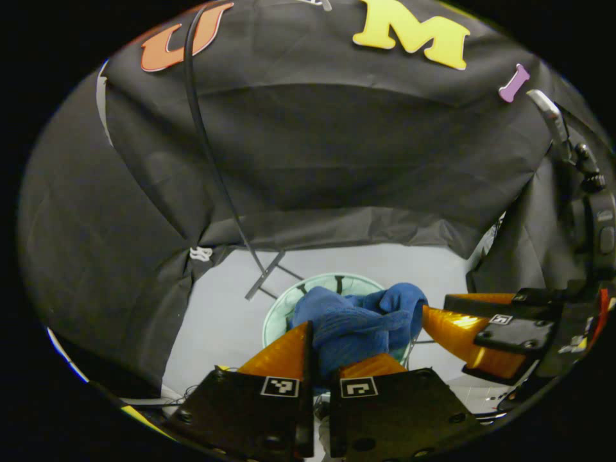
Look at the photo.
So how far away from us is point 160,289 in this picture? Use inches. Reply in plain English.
31 inches, roughly.
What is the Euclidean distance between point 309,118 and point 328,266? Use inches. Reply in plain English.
About 28 inches, straight-line.
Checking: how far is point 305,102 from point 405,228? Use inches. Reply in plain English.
Somewhere around 31 inches.
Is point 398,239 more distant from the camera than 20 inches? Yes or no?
yes
